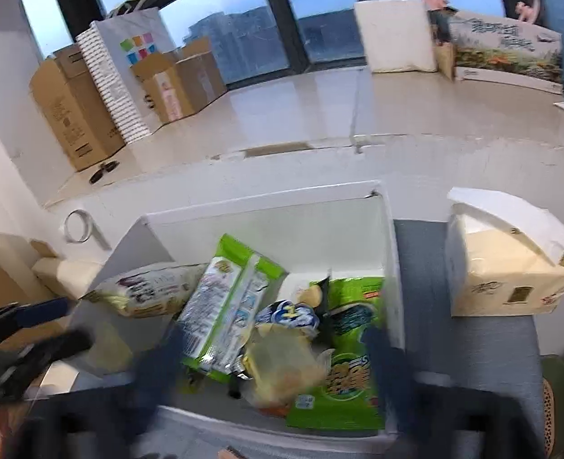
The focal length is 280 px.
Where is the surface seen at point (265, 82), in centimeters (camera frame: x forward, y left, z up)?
(75.0, 4.5, 44.0)

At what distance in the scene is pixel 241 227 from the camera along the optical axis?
0.966 ft

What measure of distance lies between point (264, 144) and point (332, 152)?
8.9cm

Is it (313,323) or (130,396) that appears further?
(313,323)

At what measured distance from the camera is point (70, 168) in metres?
0.729

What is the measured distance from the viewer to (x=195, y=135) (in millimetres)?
494

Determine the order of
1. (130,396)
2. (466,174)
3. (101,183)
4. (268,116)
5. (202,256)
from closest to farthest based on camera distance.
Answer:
(130,396) → (466,174) → (202,256) → (268,116) → (101,183)

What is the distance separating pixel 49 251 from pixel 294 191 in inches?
45.85

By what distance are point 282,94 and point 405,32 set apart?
315mm

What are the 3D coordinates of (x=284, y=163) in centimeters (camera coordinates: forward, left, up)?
(34.0, -0.3, 8.3)

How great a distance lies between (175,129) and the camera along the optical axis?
610 millimetres

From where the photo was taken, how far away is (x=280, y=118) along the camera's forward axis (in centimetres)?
41.8

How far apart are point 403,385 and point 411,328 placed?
187 millimetres

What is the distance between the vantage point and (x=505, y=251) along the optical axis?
179 mm

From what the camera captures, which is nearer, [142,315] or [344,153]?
[142,315]

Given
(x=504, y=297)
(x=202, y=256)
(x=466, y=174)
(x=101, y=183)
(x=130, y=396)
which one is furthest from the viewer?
(x=101, y=183)

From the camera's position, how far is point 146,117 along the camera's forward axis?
657 millimetres

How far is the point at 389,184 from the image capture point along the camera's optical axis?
0.319 metres

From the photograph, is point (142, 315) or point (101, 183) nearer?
point (142, 315)

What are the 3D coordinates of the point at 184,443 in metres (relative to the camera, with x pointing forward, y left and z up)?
(0.199, 0.095, -0.207)

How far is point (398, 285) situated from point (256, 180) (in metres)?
0.264

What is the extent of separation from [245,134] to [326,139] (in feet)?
0.481

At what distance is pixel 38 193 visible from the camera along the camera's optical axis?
2.016 ft
